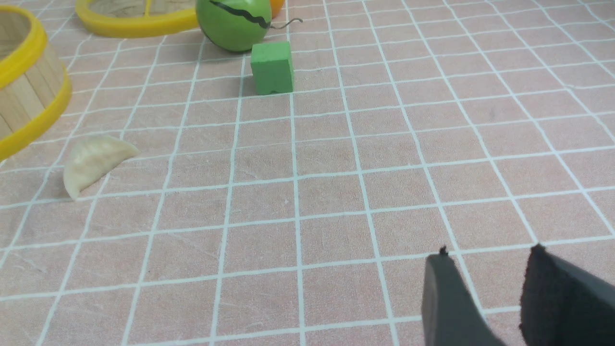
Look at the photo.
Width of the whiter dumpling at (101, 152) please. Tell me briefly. About 3.0 centimeters, judging by the image.
